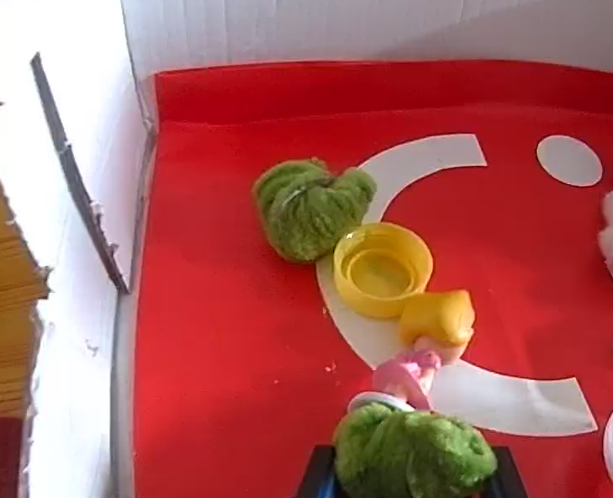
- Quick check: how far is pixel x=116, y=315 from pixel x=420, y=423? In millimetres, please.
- 105 millimetres
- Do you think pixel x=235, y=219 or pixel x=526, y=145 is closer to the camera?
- pixel x=235, y=219
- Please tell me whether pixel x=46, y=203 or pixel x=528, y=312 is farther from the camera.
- pixel x=528, y=312
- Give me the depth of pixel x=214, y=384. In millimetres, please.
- 142 millimetres
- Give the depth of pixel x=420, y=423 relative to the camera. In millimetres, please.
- 98 millimetres
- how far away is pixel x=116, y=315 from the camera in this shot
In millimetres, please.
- 158 millimetres
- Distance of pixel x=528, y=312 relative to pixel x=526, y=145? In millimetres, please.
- 92 millimetres
